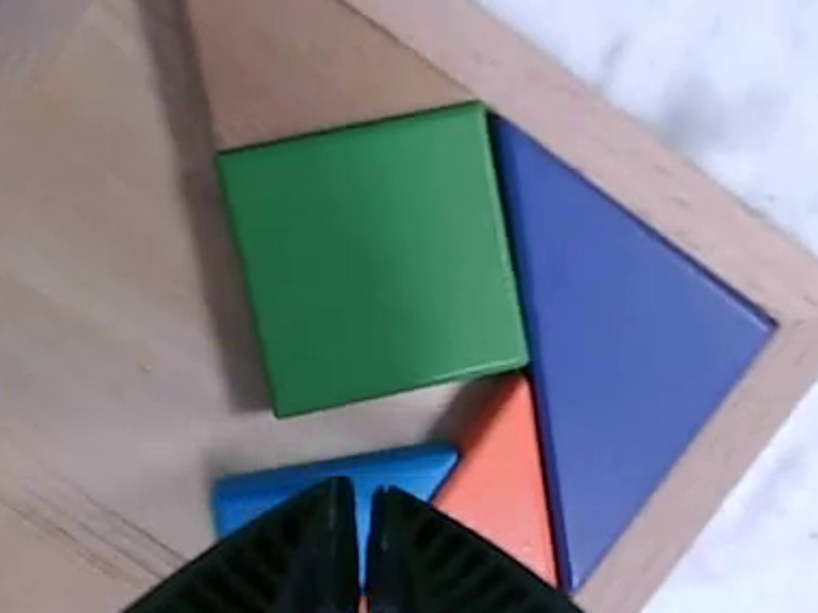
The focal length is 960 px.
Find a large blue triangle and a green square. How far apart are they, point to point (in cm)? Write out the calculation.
Large blue triangle: pixel (628, 340), depth ≈ 12.9 cm
Green square: pixel (372, 255), depth ≈ 12.4 cm
Gap across the image ≈ 3.6 cm
Depth gap = 12.9 − 12.4 = 0.5 cm
Straight-line distance = √(gap across the image² + depth gap²) = √(3.6² + 0.5²) = 3.6 cm
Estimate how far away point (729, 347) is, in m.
0.130
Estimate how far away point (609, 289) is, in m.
0.127
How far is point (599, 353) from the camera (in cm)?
12.8
